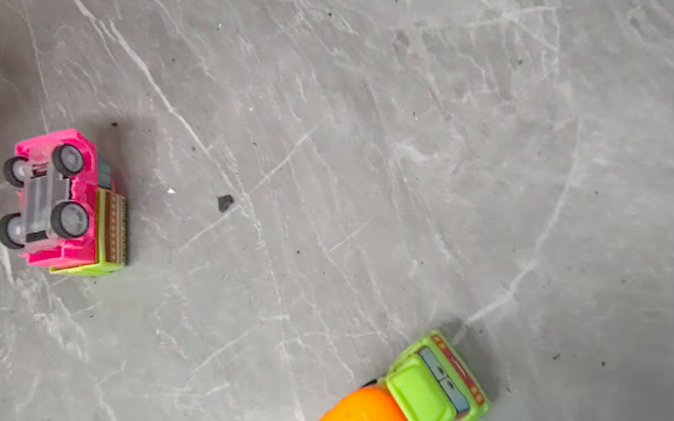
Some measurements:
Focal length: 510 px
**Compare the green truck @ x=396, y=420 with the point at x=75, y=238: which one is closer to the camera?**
the green truck @ x=396, y=420

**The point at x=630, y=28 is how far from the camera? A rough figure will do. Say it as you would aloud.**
seventeen centimetres

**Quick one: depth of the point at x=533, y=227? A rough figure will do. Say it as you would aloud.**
seventeen centimetres

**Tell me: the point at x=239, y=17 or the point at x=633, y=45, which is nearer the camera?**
the point at x=633, y=45

